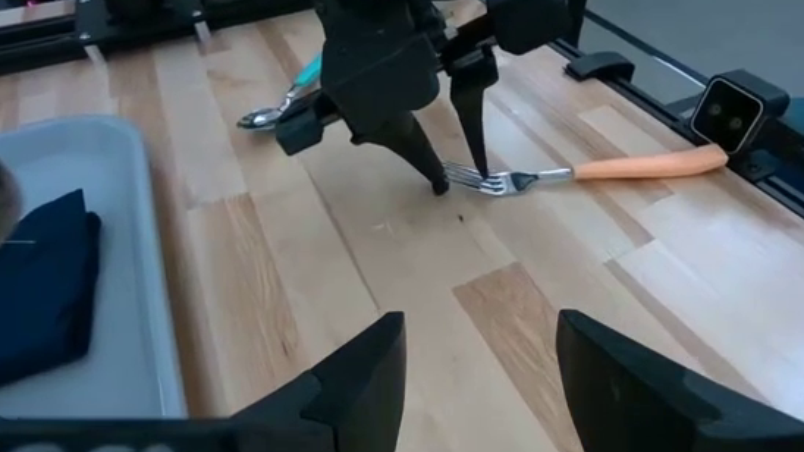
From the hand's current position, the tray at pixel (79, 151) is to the left.
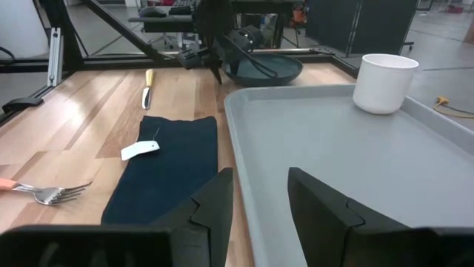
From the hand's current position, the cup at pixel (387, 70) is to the right.
